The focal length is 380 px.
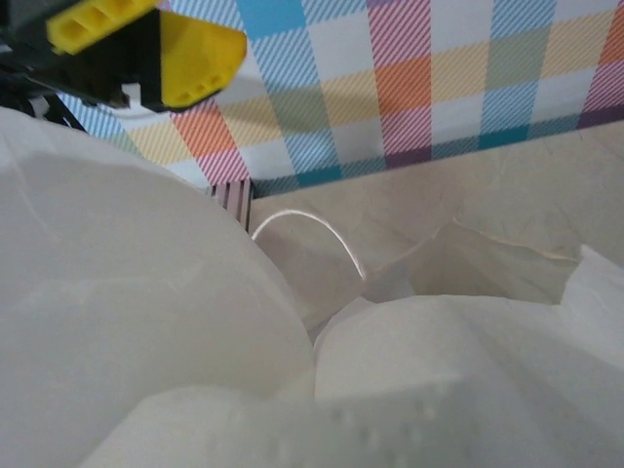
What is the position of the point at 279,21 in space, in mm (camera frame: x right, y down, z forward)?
(-40, -300, 535)

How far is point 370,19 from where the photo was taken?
0.54m

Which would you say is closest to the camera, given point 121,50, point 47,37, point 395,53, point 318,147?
point 47,37

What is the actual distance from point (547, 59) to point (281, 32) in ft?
1.37

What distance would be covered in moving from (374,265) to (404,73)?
309mm

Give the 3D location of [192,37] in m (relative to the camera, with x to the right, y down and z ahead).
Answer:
(-0.070, -0.121, 0.233)

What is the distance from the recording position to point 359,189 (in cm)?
66.7

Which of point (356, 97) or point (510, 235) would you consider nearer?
point (510, 235)

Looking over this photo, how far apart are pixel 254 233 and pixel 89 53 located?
46.1cm

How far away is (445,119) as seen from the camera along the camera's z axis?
670 millimetres

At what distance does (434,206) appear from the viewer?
23.64 inches

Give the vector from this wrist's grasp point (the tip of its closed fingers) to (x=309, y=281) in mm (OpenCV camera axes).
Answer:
(2, 33, 474)

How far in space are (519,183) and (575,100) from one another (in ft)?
0.70

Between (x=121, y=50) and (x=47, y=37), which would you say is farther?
(x=121, y=50)

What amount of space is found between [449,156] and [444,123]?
7.9 centimetres

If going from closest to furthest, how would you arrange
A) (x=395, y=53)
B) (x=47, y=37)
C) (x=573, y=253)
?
(x=47, y=37)
(x=573, y=253)
(x=395, y=53)

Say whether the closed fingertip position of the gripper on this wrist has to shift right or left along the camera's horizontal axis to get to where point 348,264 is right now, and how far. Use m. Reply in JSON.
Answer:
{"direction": "right", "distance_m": 0.059}

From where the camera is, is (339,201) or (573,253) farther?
(339,201)

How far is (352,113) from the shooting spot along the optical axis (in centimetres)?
65.5

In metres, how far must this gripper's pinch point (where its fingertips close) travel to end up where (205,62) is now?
0.21

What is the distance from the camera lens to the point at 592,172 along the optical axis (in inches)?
22.39

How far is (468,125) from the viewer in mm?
681

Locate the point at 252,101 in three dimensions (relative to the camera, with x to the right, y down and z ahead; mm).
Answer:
(-91, -219, 628)

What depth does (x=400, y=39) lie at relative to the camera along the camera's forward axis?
0.56 m

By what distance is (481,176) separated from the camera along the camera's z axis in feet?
2.02

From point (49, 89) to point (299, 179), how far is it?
0.57m
